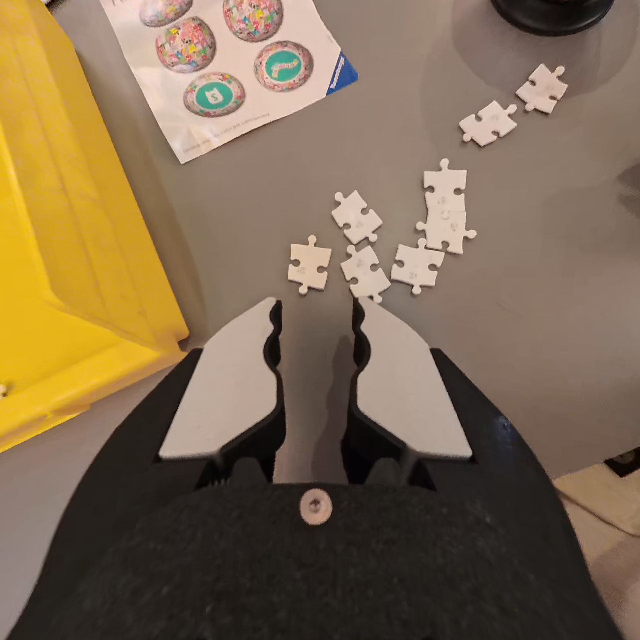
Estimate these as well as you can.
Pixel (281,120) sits 7.9 in from the camera.
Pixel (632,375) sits 6.4 in from the camera.
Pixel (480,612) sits 1.5 in from the camera.
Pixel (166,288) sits 6.7 in from the camera.
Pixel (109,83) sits 8.3 in from the camera.
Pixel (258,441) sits 2.7 in from the camera.
